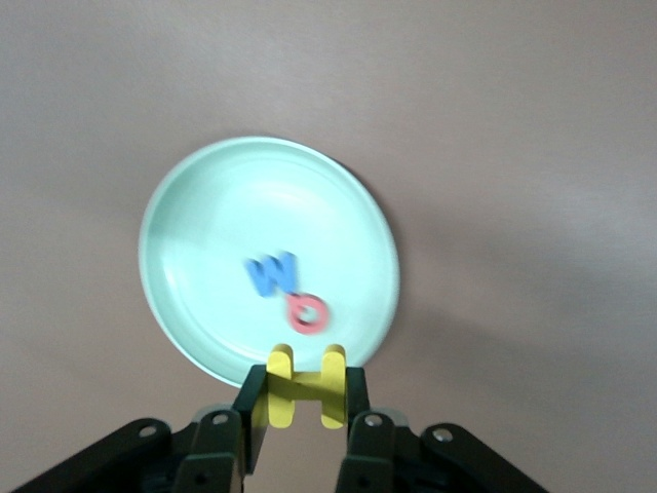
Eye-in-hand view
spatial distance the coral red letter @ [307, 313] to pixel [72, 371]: 247 millimeters.
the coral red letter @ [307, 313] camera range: 320 millimeters.
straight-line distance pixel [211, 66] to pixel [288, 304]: 189 millimeters.
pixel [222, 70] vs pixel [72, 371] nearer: Pixel [222, 70].
